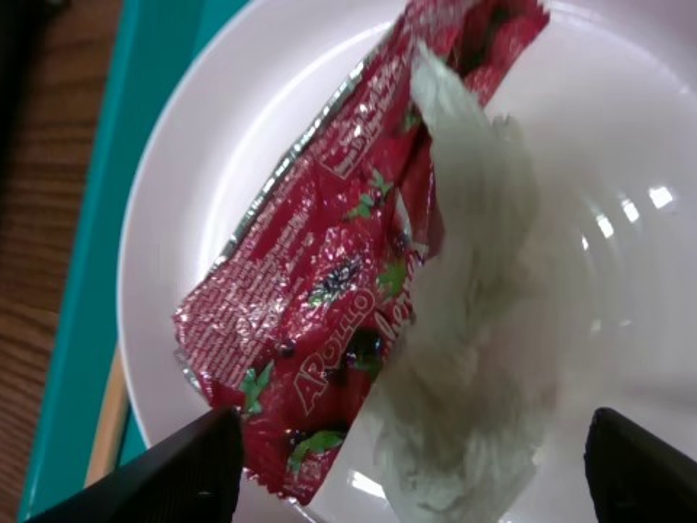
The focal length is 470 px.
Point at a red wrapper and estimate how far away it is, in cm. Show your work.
Pixel: (292, 318)
Edge pixels: (273, 177), (424, 258)
Size in pixels = √((424 − 273)² + (258 − 177)²) = 171 px
Real size ≈ 4.3 cm
Depth = focal length × real size / size in pixels = 470 × 4.3 / 171 = 11.8 cm
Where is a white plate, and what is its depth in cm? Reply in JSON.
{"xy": [683, 102], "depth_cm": 10.6}
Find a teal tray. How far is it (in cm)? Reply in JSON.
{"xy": [170, 28], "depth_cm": 15.0}
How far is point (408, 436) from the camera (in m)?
0.117
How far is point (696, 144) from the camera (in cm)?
10.7
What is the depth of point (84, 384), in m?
0.157
